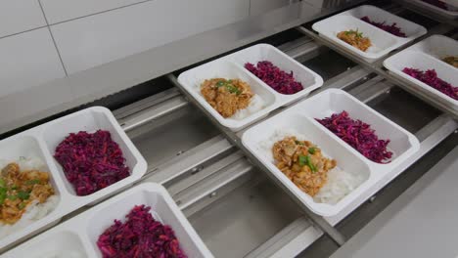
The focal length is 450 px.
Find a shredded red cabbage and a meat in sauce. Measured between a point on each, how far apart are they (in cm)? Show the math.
Shredded red cabbage: pixel (358, 136), depth: about 60.6 cm
Meat in sauce: pixel (302, 163), depth: about 55.2 cm
Offset in the image plane: about 9.0 cm
Depth offset = 60.6 - 55.2 = 5.4 cm
Total distance = sqrt(offset in the image plane^2 + depth offset^2) = sqrt(9.0^2 + 5.4^2) = 10.5 cm
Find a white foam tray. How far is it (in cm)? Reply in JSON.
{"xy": [332, 144], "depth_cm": 59.4}
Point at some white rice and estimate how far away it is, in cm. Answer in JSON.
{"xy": [334, 175], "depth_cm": 56.9}
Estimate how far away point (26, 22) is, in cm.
78.4
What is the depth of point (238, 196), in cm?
59.0
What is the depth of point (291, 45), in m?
0.76
